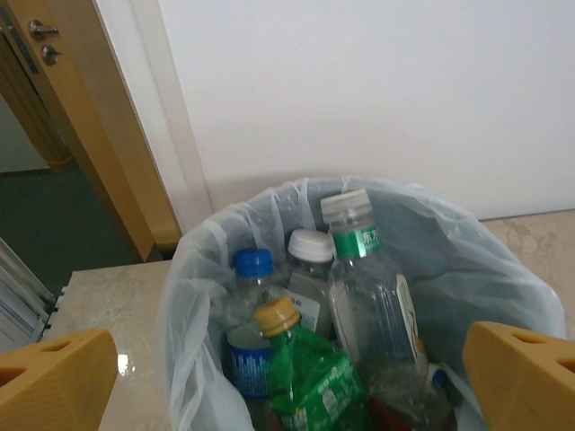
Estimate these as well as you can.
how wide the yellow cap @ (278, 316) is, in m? Around 0.028 meters
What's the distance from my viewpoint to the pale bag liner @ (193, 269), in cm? Around 24.3 centimeters
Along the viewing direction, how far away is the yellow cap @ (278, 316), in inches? Around 9.8 inches
